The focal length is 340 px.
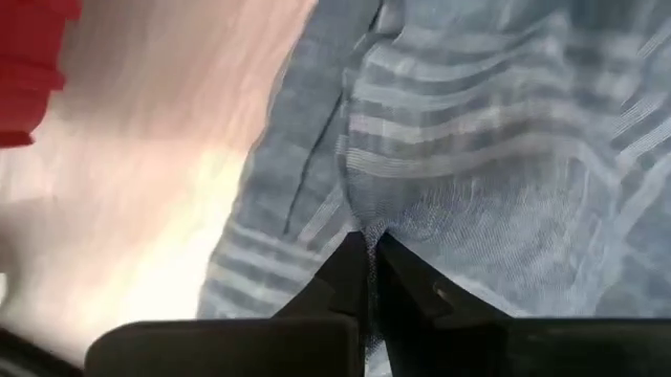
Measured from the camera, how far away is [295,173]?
7.06 inches

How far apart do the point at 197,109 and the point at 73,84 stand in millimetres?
79

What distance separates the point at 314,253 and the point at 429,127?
3.47 inches

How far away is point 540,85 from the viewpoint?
15.4 centimetres

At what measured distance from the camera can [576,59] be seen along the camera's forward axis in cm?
15.5

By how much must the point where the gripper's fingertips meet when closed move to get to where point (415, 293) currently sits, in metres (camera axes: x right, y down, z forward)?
(0.005, 0.001, -0.043)

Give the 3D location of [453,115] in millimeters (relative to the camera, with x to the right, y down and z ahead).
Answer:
(54, -36, 160)

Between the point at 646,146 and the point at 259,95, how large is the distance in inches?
7.68

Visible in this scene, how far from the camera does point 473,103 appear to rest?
158 mm

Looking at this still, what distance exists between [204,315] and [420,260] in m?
0.16

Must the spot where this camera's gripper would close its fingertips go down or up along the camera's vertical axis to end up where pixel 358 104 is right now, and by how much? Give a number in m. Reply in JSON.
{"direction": "up", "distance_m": 0.061}

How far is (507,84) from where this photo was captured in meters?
0.15

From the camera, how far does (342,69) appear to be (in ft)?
0.54

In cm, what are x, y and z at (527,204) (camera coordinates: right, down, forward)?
(8.6, 0.6, 15.3)

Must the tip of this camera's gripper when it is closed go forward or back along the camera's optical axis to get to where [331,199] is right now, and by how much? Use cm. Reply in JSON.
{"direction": "forward", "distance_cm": 6.6}

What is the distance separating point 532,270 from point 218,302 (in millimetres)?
166

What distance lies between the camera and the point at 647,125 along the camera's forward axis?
0.16 meters

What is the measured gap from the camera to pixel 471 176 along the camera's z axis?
6.22 inches

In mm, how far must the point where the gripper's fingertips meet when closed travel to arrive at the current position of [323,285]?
41

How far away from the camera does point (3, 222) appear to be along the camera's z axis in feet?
0.72

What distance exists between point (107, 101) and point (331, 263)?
19.1 cm

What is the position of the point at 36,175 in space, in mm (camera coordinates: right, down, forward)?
(-192, -11, 213)
